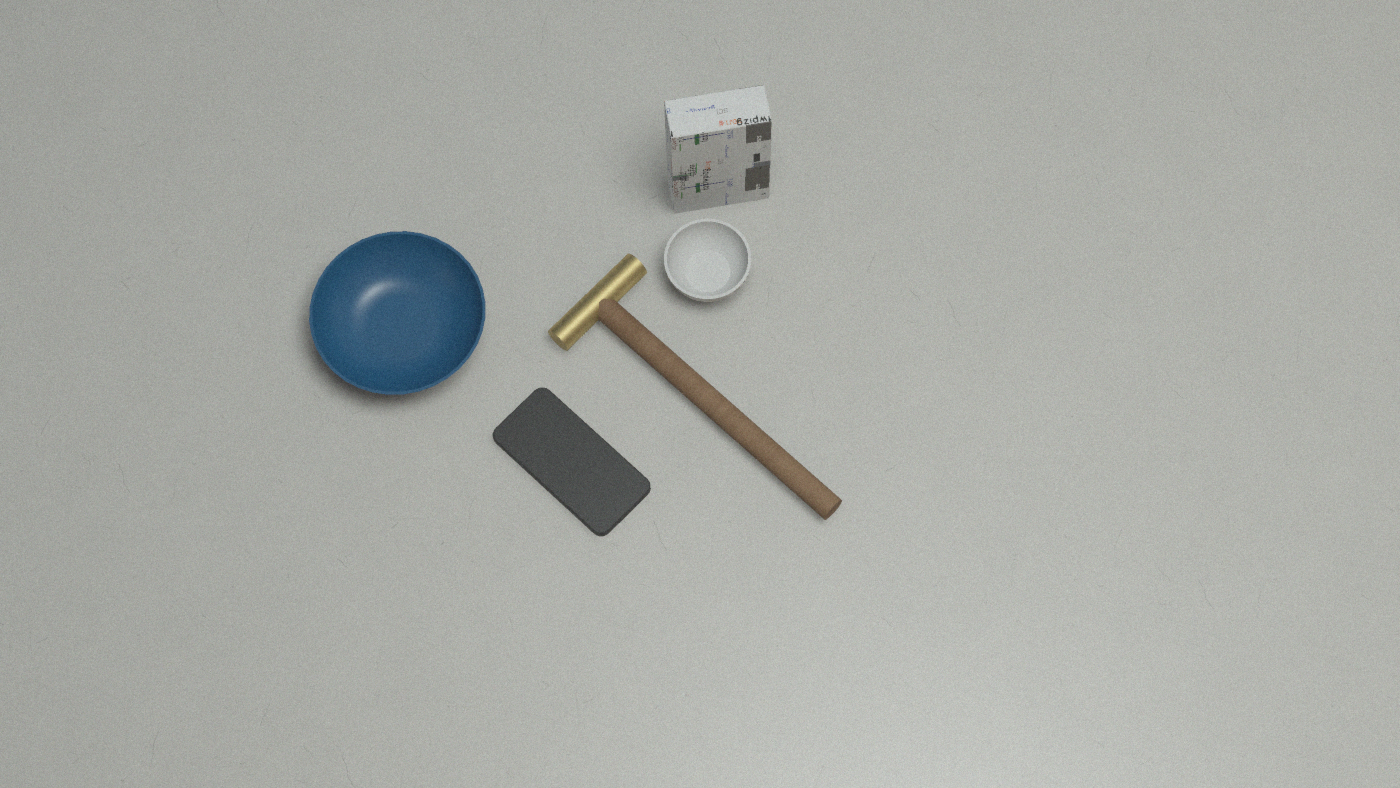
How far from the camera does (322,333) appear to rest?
2663 mm

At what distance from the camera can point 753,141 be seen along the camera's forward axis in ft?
8.571

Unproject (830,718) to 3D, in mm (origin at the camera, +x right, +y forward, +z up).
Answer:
(119, 2557, -297)

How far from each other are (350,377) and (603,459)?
0.252 meters

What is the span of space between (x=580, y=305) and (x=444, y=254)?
14.1 centimetres

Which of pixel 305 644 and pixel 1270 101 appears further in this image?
pixel 1270 101

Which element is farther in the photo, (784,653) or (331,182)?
(331,182)

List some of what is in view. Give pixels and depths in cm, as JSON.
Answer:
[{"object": "bowl", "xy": [397, 312], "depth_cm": 269.6}]

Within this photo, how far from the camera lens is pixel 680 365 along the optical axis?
265.2 centimetres

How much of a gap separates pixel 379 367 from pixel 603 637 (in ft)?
1.129

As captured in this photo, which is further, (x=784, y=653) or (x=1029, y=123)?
(x=1029, y=123)

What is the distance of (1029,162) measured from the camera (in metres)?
2.751

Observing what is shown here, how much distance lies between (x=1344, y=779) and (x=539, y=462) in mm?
796

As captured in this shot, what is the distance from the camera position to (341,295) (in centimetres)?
268.9

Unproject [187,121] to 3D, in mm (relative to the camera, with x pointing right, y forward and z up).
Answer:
(-509, 2774, 271)

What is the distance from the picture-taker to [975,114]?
2.770 meters

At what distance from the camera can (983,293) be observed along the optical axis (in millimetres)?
2703

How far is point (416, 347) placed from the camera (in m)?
2.683
